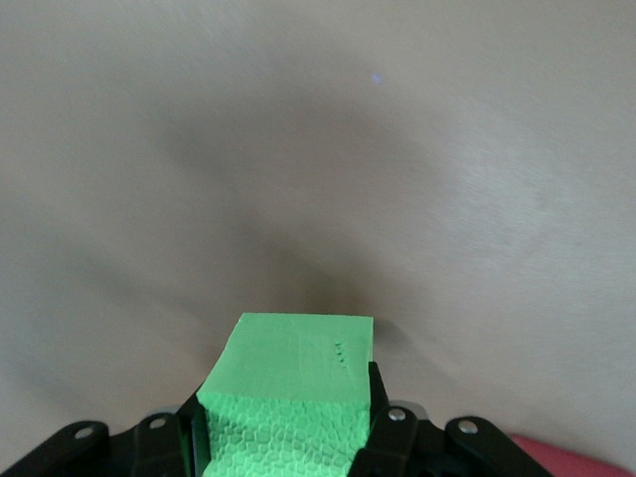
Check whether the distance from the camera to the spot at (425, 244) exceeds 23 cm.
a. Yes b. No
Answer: b
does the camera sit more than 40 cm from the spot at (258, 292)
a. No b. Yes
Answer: a
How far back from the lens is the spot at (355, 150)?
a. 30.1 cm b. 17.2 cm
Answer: b
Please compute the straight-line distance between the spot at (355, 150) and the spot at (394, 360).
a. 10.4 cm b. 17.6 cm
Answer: a
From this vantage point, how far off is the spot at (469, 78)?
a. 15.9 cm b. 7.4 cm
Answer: a
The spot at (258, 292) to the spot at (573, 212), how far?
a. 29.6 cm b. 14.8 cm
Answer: b
